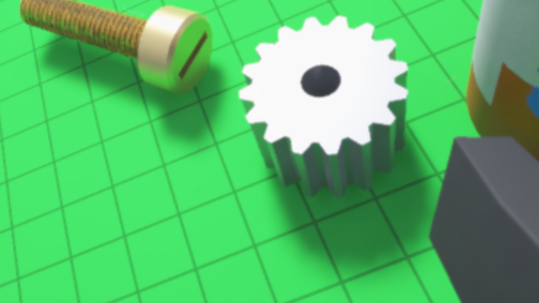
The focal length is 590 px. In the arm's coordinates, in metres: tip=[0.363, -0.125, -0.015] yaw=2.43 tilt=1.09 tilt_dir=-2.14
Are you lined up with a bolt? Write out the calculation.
Bolt: pixel (162, 44)
Going straight down, the gripper lands at: (259, 277)
Error right in the picture ≈ -0.019 m
Error up in the picture ≈ 0.056 m
Picture right, in the arm's axes = (cos(yaw), sin(yaw)) = (cos(2.43), sin(2.43)) = (-0.757, 0.653)
Picture up, in the arm's axes = (-sin(yaw), cos(yaw)) = (-0.653, -0.757)
Move = error right * picture right + error up * picture up = -0.019 * (-0.757, 0.653) + 0.056 * (-0.653, -0.757) = (-0.022, -0.055) m
Target = tip + move = (0.363, -0.125) + (-0.022, -0.055) = (0.341, -0.180) m
Distance to move = sqrt((-0.022)^2 + (-0.055)^2) = 0.059 m
Lined up (within 0.02 m)? 0.059 >= 0.02, so no
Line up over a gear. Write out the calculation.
Gear: pixel (332, 120)
Going straight down, the gripper lands at: (259, 277)
Error right in the picture ≈ 0.022 m
Error up in the picture ≈ 0.025 m
Picture right, in the arm's axes = (cos(yaw), sin(yaw)) = (cos(2.43), sin(2.43)) = (-0.757, 0.653)
Picture up, in the arm's axes = (-sin(yaw), cos(yaw)) = (-0.653, -0.757)
Move = error right * picture right + error up * picture up = 0.022 * (-0.757, 0.653) + 0.025 * (-0.653, -0.757) = (-0.033, -0.005) m
Target = tip + move = (0.363, -0.125) + (-0.033, -0.005) = (0.330, -0.130) m
Distance to move = sqrt((-0.033)^2 + (-0.005)^2) = 0.033 m
Lined up before the move (within 0.02 m)? 0.033 >= 0.02, so no
